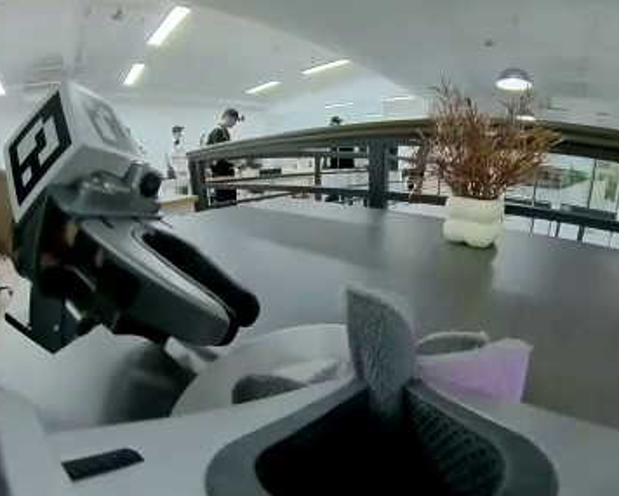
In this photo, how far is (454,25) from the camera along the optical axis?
300.9cm

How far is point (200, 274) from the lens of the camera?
0.209 m

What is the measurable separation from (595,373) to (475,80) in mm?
6397

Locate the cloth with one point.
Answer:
(379, 338)

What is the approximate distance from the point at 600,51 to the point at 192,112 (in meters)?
9.063

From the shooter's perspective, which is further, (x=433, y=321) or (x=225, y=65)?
(x=225, y=65)

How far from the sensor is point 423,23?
3.022m

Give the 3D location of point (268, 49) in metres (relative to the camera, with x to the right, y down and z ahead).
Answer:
(-1.039, -3.975, 4.825)

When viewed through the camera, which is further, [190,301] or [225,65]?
[225,65]

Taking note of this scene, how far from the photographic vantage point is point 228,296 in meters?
0.200

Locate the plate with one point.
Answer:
(275, 348)

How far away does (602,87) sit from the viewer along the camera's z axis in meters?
2.804

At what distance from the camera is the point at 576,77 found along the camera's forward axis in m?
2.958

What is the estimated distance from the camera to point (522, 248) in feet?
1.200

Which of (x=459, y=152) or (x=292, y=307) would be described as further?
(x=459, y=152)

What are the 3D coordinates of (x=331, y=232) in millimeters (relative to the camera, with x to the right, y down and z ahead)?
(42, -31, 529)

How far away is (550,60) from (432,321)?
19.873 feet

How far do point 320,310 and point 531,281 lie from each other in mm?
264

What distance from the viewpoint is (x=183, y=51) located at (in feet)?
15.387
